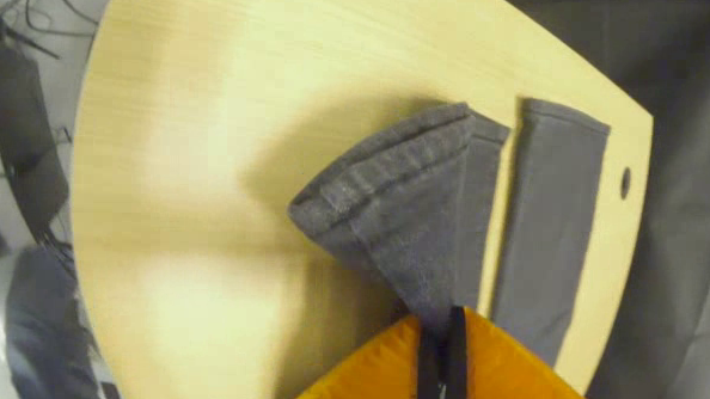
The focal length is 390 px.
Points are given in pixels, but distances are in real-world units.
### Distance from point <469, 366> to point <679, 375>? Reply in plain English.
Roughly 100.2 centimeters.

### Which has more distance from the camera: point <297, 238> or point <698, 327>? Reply in plain English.
Point <698, 327> sits farther back.

### For this image, determine the depth of point <662, 158>. Reply in plain English.
Approximately 71.3 centimeters.

### how far away is point <469, 366> from the camera in this shot
Reply in plain English.
Somewhere near 10.1 centimeters.

